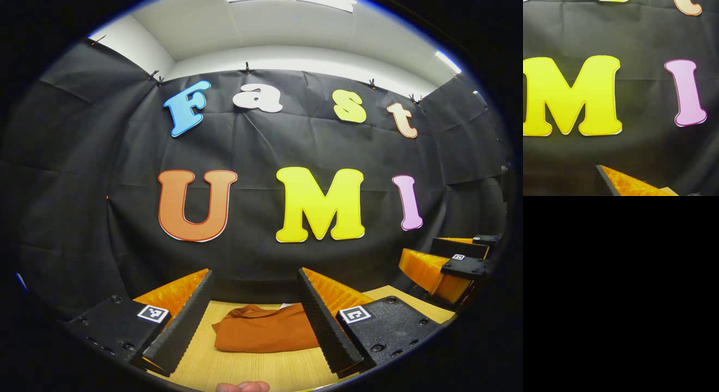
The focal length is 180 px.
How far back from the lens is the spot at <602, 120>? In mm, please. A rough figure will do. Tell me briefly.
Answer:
Around 599 millimeters.
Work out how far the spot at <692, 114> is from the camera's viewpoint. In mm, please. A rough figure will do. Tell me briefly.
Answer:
Close to 712 millimeters.
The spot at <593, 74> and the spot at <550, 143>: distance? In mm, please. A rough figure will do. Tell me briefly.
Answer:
About 302 millimeters, straight-line.
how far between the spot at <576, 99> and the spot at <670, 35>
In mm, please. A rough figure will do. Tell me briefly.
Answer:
509 millimeters
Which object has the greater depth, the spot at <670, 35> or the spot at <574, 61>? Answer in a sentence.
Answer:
That's the spot at <670, 35>.
